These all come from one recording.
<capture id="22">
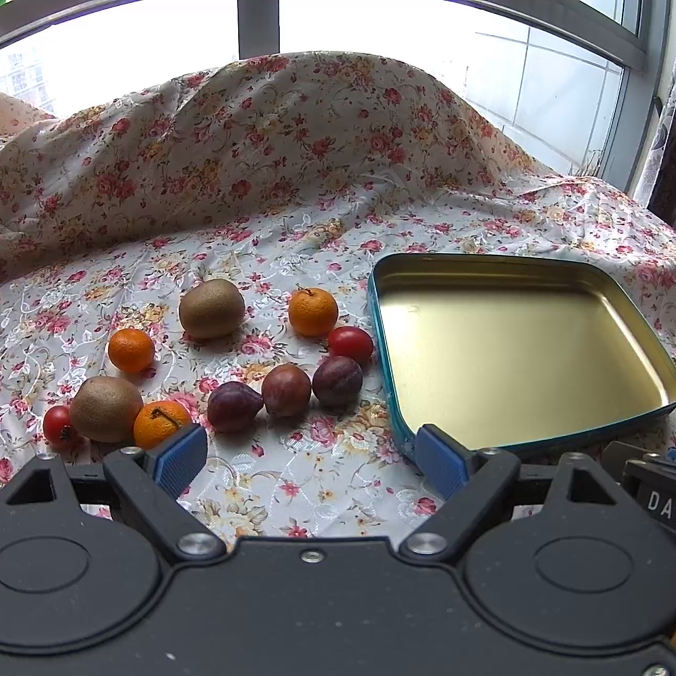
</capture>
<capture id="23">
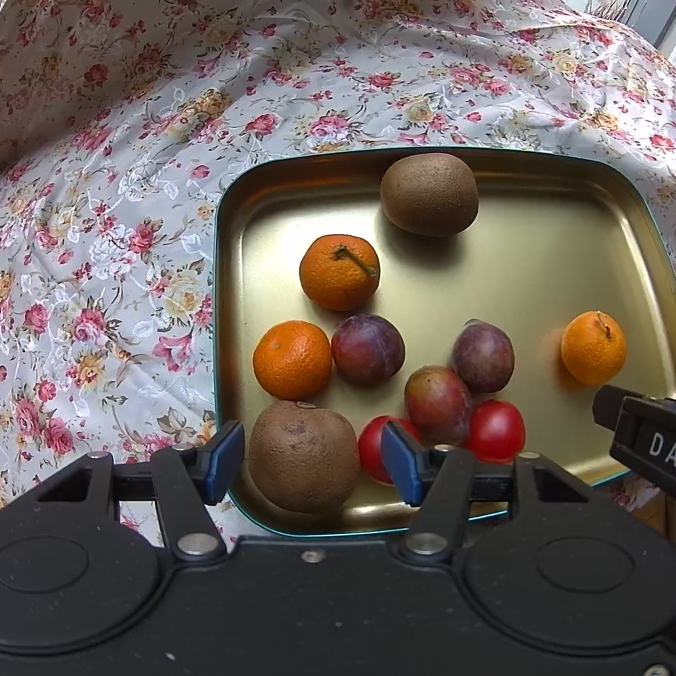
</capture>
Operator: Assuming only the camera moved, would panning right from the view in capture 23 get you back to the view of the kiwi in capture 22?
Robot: Yes
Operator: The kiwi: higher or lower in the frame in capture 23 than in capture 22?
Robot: Higher
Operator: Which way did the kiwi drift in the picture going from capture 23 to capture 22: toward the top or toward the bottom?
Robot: Toward the bottom
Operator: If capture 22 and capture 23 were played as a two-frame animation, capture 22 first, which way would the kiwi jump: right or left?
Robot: Right
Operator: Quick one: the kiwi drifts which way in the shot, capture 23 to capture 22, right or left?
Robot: Left
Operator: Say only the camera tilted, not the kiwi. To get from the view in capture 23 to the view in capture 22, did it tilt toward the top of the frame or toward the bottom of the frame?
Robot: Toward the top of the frame
